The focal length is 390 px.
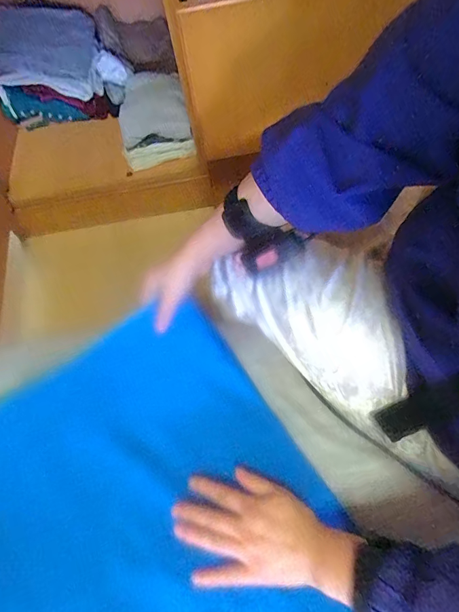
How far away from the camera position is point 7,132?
3.488ft

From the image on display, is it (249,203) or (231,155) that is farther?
(231,155)

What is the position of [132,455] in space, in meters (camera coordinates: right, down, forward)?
(-0.123, 0.189, 0.486)

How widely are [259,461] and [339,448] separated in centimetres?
9.8

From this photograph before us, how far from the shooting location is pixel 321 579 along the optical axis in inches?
13.39

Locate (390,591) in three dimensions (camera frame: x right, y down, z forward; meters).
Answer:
(0.121, 0.215, 0.290)

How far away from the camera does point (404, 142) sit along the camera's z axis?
31.9 centimetres

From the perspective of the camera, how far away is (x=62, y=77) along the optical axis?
0.99 metres

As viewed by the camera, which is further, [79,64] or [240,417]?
[79,64]

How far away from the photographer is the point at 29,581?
0.42 meters

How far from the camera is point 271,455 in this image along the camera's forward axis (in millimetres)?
475

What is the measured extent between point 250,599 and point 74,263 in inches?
32.19

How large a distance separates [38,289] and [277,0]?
31.03 inches

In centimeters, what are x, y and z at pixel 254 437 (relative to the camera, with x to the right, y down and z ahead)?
(3.2, 16.4, 48.3)

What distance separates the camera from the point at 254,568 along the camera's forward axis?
1.230 ft

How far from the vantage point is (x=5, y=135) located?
1.07m

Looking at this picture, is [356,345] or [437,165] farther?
[356,345]

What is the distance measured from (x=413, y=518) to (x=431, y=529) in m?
0.02

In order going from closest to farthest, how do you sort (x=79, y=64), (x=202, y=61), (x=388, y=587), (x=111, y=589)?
(x=388, y=587) → (x=111, y=589) → (x=202, y=61) → (x=79, y=64)

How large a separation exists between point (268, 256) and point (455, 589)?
1.057 feet

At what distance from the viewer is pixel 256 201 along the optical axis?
1.322 ft

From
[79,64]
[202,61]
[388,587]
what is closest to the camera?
[388,587]

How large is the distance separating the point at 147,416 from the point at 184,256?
21.5 centimetres
